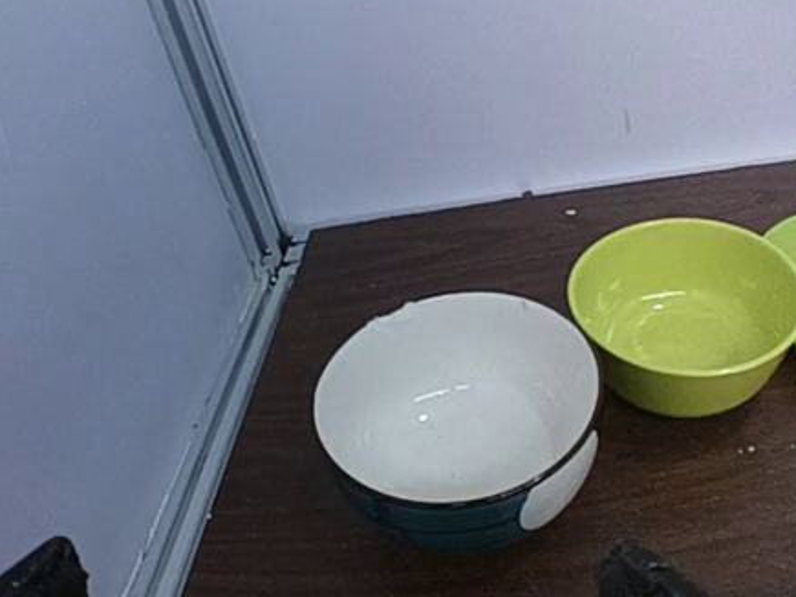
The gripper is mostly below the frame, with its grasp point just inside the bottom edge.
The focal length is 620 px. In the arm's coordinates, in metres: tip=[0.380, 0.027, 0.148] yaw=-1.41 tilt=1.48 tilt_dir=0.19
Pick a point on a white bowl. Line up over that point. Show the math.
White bowl: pixel (456, 411)
Where the gripper would land: below the picture
Offset right in the picture ≈ 0.023 m
Offset up in the picture ≈ 0.145 m
Picture right, in the arm's axes = (cos(yaw), sin(yaw)) = (cos(-1.41), sin(-1.41)) = (0.160, -0.987)
Picture up, in the arm's axes = (-sin(yaw), cos(yaw)) = (0.987, 0.160)
Move = offset right × picture right + offset up × picture up = 0.023 × (0.160, -0.987) + 0.145 × (0.987, 0.160) = (0.147, 0.000) m
New position = tip + move = (0.380, 0.027) + (0.147, 0.000) = (0.527, 0.027) m
Length of the move = √(0.147² + 0.000²) = 0.147 m
Already lined up (within 0.02 m)? 0.147 ≥ 0.02, so no
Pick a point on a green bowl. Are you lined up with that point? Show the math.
Green bowl: pixel (692, 304)
Where the gripper would land: below the picture
Offset right in the picture ≈ 0.156 m
Offset up in the picture ≈ 0.183 m
Picture right, in the arm's axes = (cos(yaw), sin(yaw)) = (cos(-1.41), sin(-1.41)) = (0.160, -0.987)
Picture up, in the arm's axes = (-sin(yaw), cos(yaw)) = (0.987, 0.160)
Move = offset right × picture right + offset up × picture up = 0.156 × (0.160, -0.987) + 0.183 × (0.987, 0.160) = (0.206, -0.125) m
New position = tip + move = (0.380, 0.027) + (0.206, -0.125) = (0.586, -0.098) m
Length of the move = √(0.206² + (-0.125)²) = 0.241 m
Lined up (within 0.02 m)? 0.241 ≥ 0.02, so no
